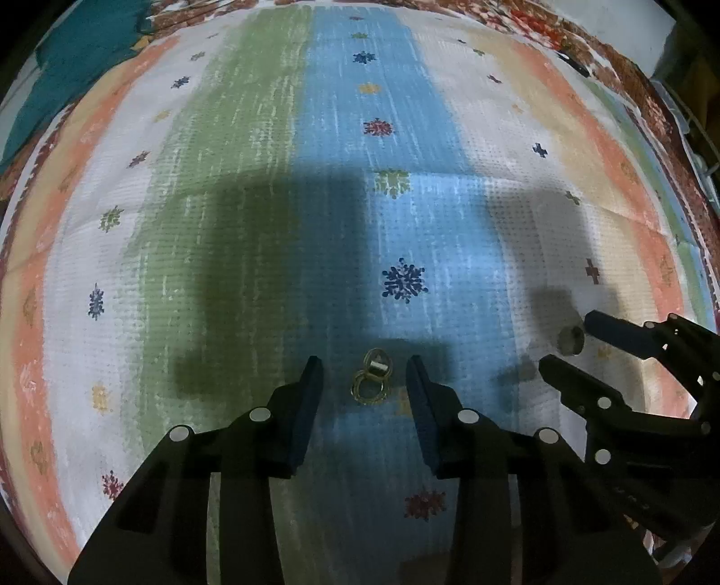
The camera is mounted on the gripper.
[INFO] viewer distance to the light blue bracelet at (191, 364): not in view
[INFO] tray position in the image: tray not visible
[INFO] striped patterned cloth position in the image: (279, 135)
